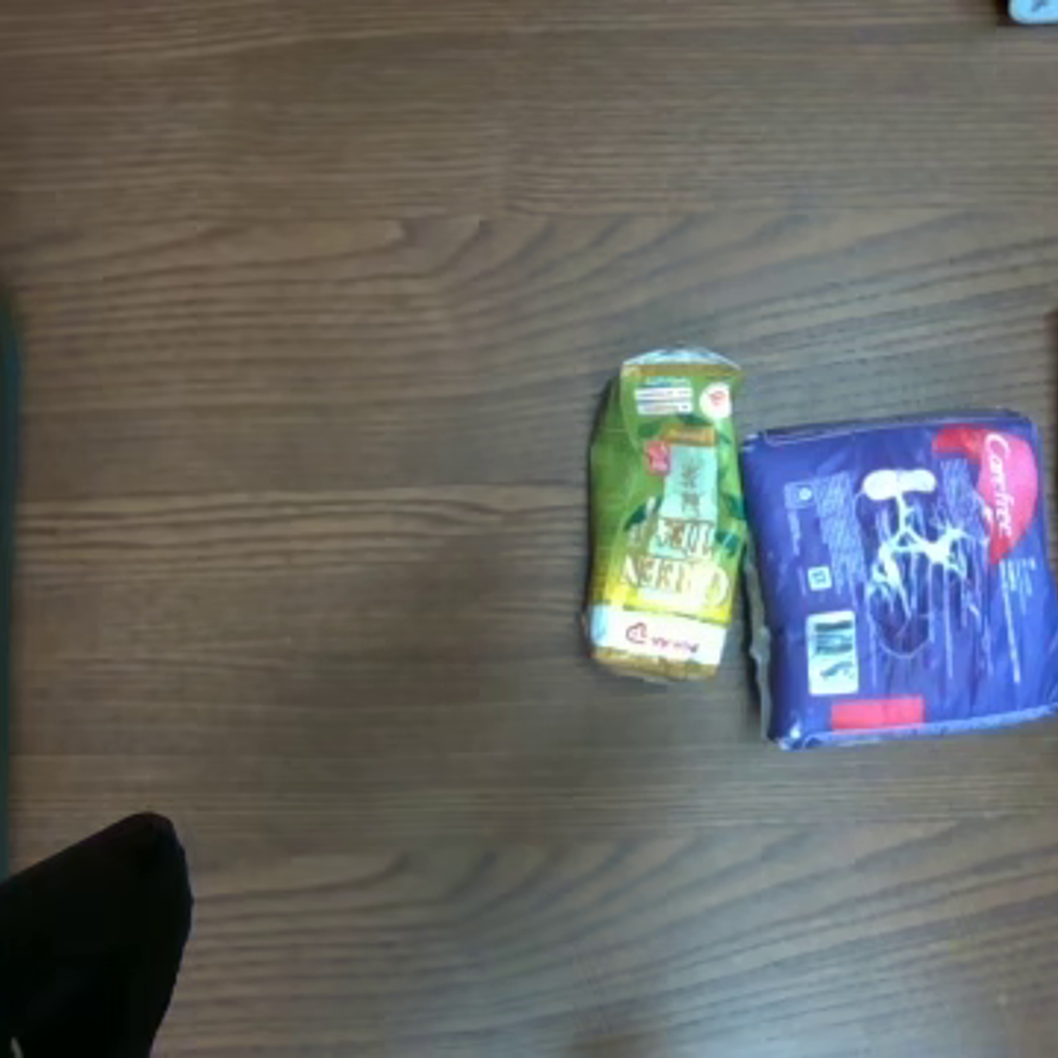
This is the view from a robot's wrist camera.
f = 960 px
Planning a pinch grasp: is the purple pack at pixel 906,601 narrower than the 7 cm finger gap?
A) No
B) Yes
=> A) No
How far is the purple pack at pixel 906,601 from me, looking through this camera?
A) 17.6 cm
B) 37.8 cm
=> B) 37.8 cm
